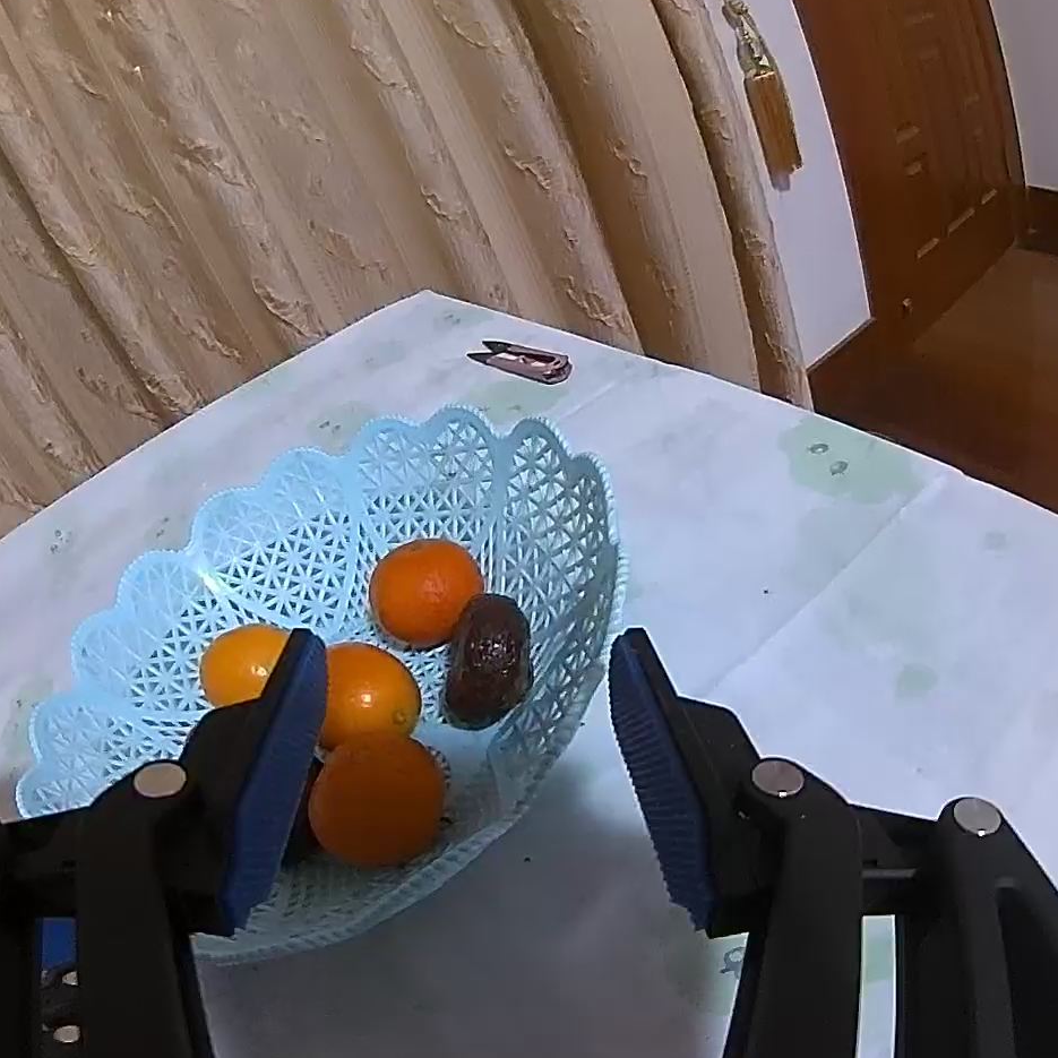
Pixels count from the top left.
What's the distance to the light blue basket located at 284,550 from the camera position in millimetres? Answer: Approximately 292 millimeters.
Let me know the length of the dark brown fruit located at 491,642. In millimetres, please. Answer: Approximately 41 millimeters.
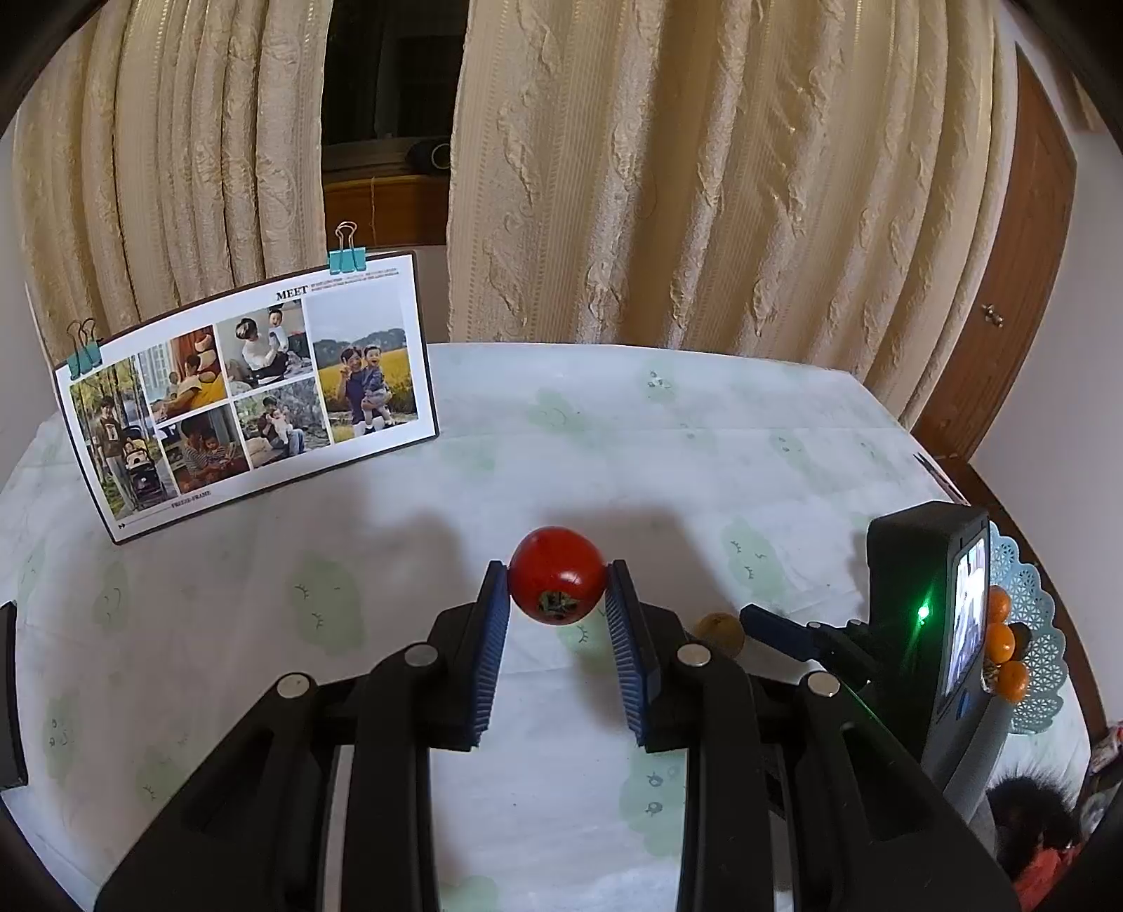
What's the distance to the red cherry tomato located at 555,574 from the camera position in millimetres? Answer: Approximately 112 millimeters.
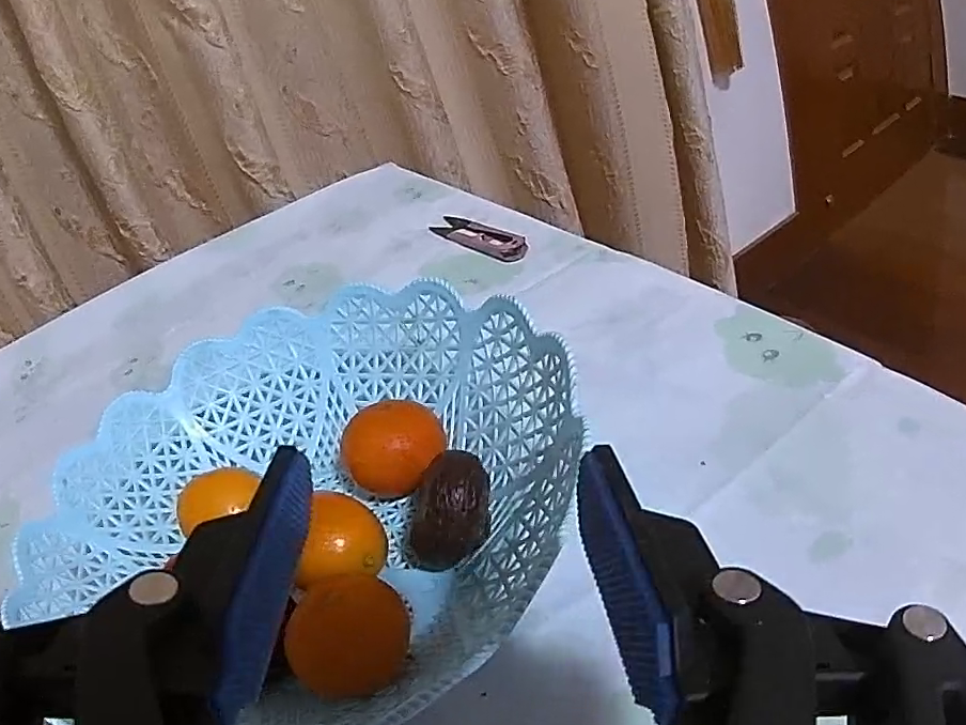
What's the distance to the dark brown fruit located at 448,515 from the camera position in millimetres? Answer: Approximately 202 millimeters.
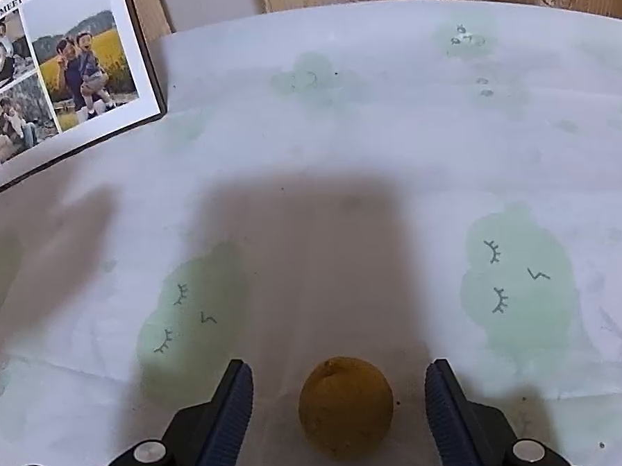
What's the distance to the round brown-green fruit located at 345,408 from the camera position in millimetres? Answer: Approximately 108 millimeters.
